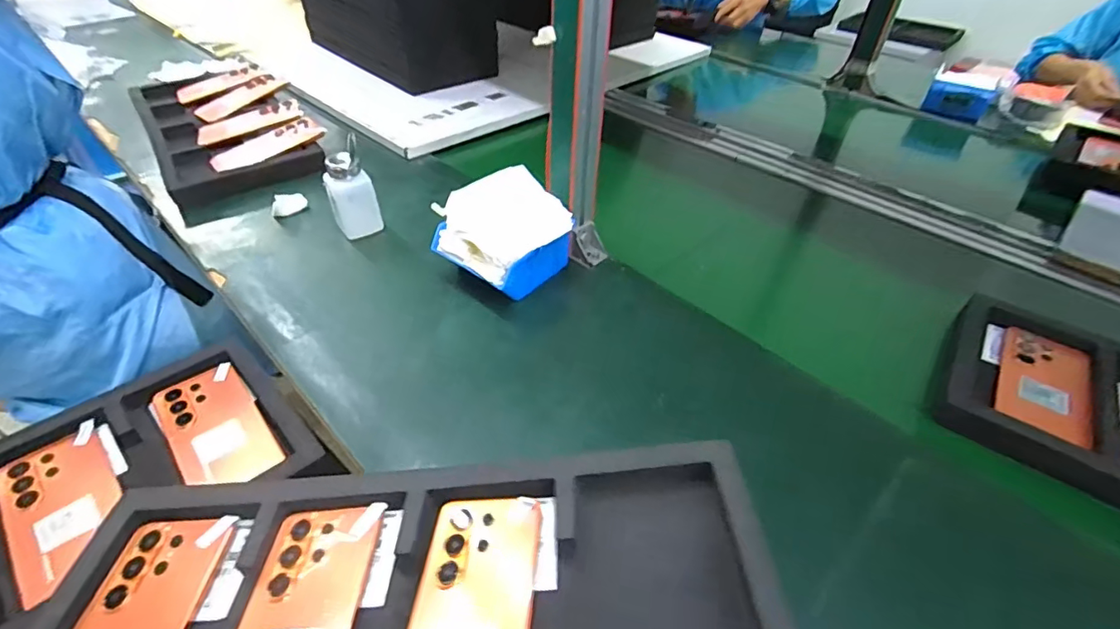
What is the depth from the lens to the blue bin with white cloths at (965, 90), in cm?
122.8
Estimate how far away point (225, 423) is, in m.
0.51
